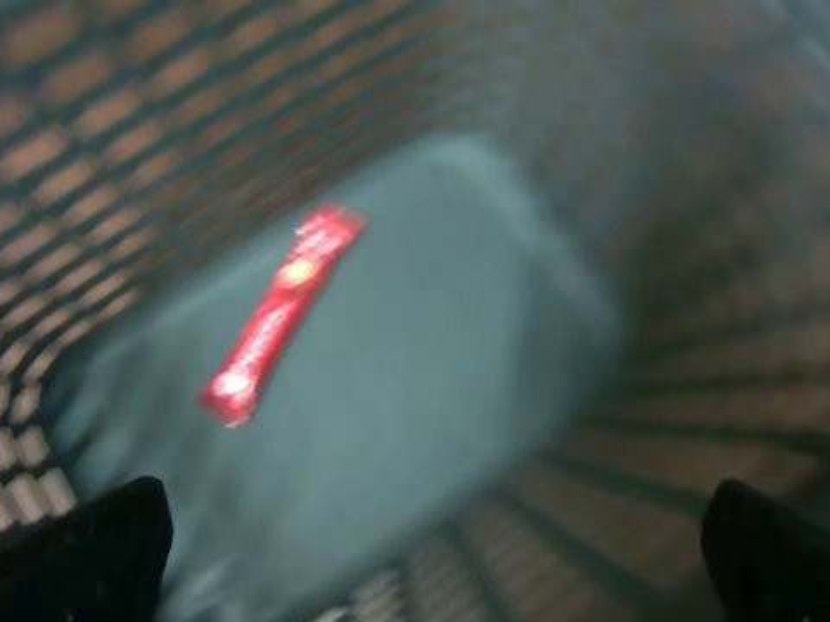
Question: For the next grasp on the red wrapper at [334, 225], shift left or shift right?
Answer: Left.

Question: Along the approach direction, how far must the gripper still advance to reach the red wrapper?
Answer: 30.9 cm.

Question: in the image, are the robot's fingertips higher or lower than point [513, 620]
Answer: Higher.

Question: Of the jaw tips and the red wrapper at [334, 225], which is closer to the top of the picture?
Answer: The red wrapper at [334, 225].

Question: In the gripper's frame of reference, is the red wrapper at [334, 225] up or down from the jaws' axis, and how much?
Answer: Down by 4.7 cm.

